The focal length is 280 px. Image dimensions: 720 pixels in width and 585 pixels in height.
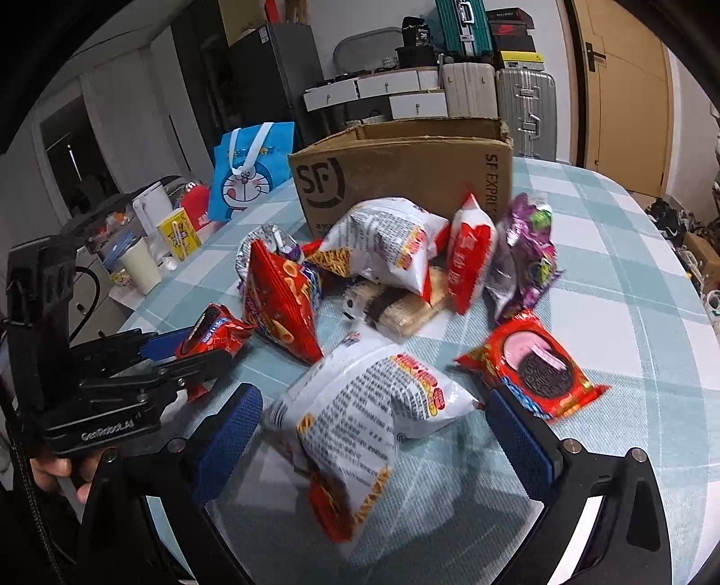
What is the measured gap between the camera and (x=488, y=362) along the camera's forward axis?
14.3 centimetres

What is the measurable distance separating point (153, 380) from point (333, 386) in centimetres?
10.4

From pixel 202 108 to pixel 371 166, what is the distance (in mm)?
3176

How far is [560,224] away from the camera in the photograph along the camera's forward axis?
26.9 cm

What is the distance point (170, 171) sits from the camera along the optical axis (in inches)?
97.05

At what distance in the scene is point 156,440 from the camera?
0.165 m

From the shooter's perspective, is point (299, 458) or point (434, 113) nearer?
point (299, 458)

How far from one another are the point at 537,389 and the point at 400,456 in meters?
0.082

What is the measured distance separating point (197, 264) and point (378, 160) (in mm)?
331

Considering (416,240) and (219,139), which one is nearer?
(416,240)

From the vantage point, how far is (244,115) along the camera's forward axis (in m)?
1.876

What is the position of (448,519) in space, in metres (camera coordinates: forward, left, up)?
(0.107, -0.038, -0.106)

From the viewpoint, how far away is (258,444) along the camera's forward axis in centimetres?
15.4

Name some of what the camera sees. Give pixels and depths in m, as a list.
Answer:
- strawberry Oreo pack [535, 365]: 0.130 m
- box [405, 171]: 0.208 m

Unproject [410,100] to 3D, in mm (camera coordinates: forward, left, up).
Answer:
(1419, -250, 1388)

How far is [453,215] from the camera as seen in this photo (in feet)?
0.719

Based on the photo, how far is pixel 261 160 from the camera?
0.596 meters

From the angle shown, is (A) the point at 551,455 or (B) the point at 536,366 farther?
(B) the point at 536,366
